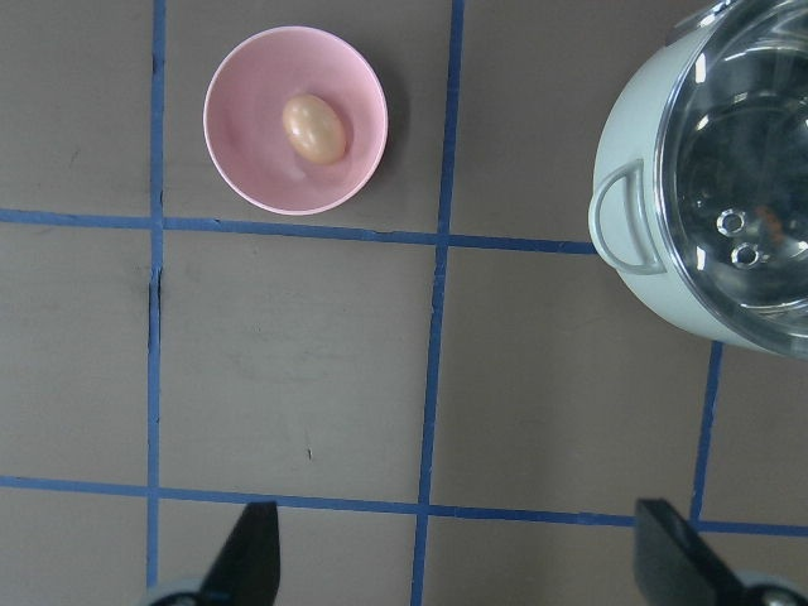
What's the left-right and up-down distance between where the gripper is pointing and the pot at [644, 166]?
Answer: Right by 13.3 cm, then up by 12.1 cm.
What about the egg at [313, 126], within 83 cm of the jaw tips?
Answer: Yes.
Estimate the distance between the camera and the pot at [644, 166].
Answer: 35.8 cm.
